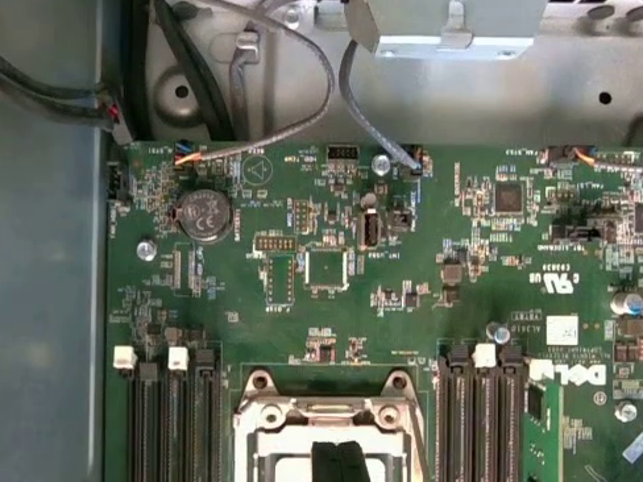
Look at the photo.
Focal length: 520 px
How far is the point at (352, 319) from where the picture was taken?
Answer: About 0.211 meters.
Answer this for the image: the point at (88, 246) closer to the camera than the point at (633, 15)? Write 1 for yes and 0 for no.
Answer: 1
Please tell me the depth of the point at (363, 353) as seen from the camera.
Answer: About 0.210 meters.
What's the range from the camera to the point at (231, 202)?
Answer: About 0.208 meters.
Estimate the distance that separates the point at (179, 41) and the point at (363, 353).
Answer: About 0.153 meters.
If I'm looking through this camera, how far away is the point at (635, 461)?
Answer: About 0.212 meters.
camera to the point at (179, 41) distance pls
Answer: About 0.222 meters.
